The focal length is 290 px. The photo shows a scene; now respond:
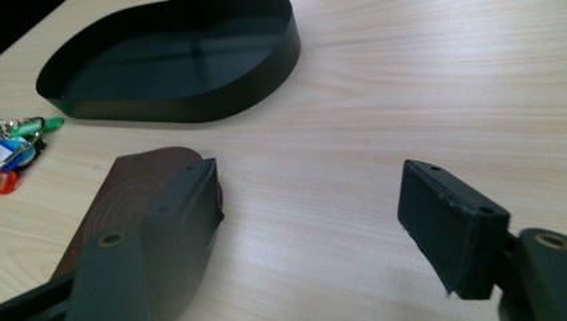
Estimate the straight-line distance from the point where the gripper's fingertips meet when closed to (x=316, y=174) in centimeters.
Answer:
7.2

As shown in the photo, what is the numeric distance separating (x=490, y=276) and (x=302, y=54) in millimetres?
225

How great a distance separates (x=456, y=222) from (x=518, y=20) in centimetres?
22.2

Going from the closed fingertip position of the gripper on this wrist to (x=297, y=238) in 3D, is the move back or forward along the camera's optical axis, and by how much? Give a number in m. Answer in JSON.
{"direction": "forward", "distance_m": 0.050}

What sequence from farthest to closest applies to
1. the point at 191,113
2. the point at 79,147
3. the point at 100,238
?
the point at 79,147 → the point at 191,113 → the point at 100,238

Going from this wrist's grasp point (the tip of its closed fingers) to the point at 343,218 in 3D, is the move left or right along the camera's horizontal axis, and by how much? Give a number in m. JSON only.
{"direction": "right", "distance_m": 0.025}

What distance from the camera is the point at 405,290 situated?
0.134 m

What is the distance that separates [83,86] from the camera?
33.6 centimetres

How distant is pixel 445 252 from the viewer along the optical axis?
0.243ft

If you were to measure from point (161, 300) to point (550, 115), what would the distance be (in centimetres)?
21.1

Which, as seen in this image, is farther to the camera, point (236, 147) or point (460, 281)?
point (236, 147)

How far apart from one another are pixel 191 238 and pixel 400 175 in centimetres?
12.9

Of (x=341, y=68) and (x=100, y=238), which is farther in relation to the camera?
(x=341, y=68)

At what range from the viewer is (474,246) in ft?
0.215

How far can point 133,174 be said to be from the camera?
190 mm

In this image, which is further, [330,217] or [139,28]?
[139,28]

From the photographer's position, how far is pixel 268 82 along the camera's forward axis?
0.748ft

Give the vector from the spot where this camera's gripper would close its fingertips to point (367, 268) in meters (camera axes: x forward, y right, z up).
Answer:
(0.032, 0.033, -0.047)

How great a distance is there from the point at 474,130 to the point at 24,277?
30.7 centimetres

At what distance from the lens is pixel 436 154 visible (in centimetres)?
16.8

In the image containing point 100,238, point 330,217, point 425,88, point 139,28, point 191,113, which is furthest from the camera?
point 139,28

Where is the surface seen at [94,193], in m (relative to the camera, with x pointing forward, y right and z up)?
(0.228, -0.149, -0.026)

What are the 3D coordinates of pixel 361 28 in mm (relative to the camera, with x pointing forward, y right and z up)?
(252, 69, 115)

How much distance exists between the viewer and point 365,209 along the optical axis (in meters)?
0.162

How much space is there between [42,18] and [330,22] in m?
0.588

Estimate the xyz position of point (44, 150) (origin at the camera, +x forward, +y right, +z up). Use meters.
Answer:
(0.282, -0.233, 0.009)

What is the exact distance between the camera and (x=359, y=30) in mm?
253
